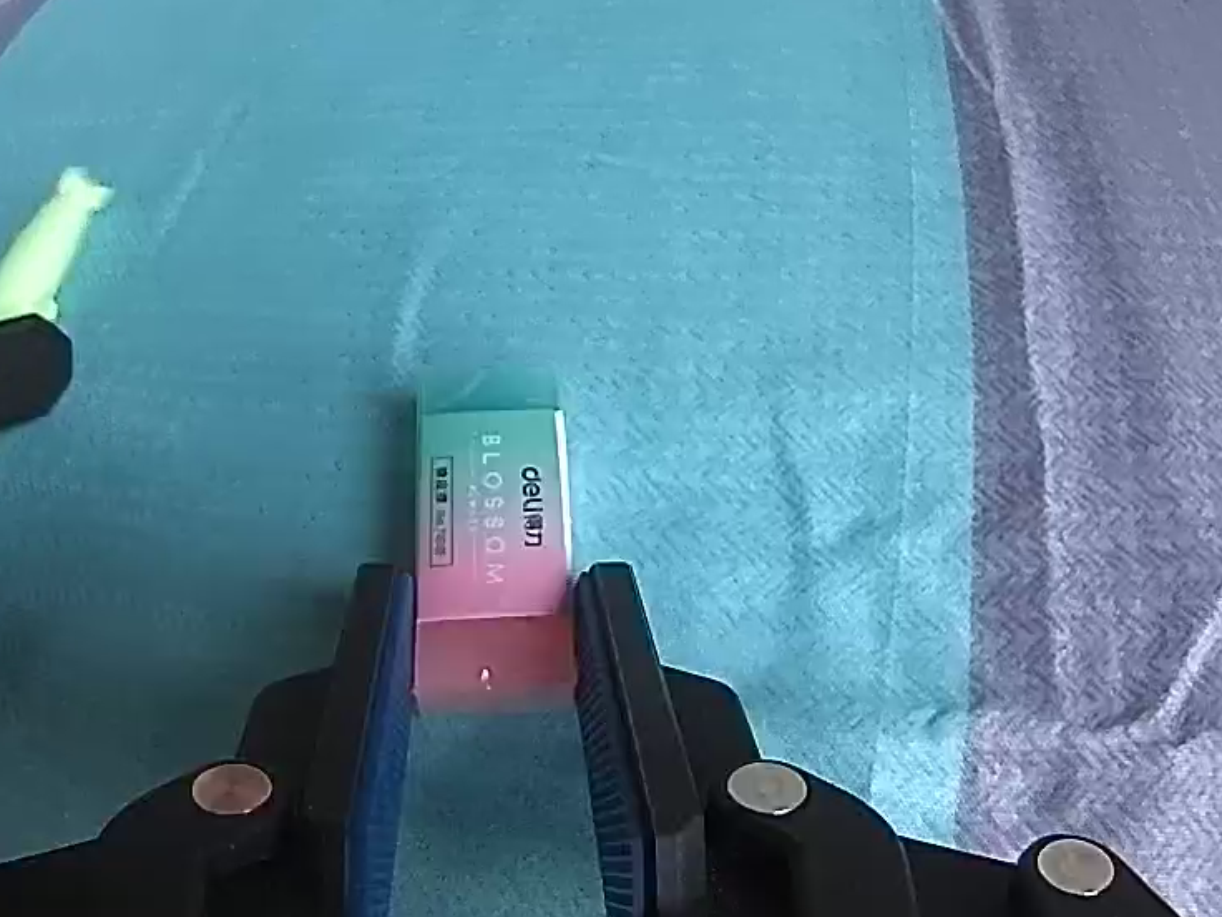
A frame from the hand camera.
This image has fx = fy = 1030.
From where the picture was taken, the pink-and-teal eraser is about 127 millimeters away.
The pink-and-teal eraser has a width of 19 millimeters.
